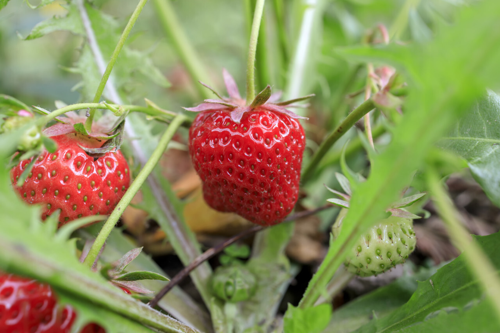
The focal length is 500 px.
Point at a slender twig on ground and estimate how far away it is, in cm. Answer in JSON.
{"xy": [220, 249], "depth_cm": 14.2}
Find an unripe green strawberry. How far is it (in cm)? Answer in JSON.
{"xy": [379, 245], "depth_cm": 12.8}
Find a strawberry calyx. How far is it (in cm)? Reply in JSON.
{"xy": [241, 103], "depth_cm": 13.7}
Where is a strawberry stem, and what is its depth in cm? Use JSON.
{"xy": [133, 188], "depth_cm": 12.1}
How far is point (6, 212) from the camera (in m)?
0.091
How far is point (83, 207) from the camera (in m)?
0.127
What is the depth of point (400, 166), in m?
0.092
